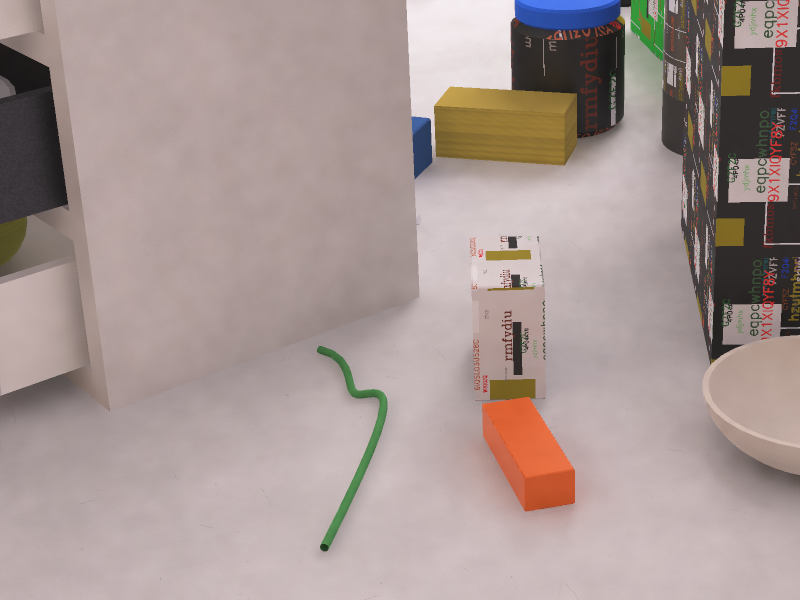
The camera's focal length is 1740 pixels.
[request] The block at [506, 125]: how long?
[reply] 0.3 feet
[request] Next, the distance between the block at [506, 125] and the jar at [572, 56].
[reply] 0.2 feet
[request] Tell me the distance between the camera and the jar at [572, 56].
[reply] 4.0 feet
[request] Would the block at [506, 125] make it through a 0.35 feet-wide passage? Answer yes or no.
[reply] Yes
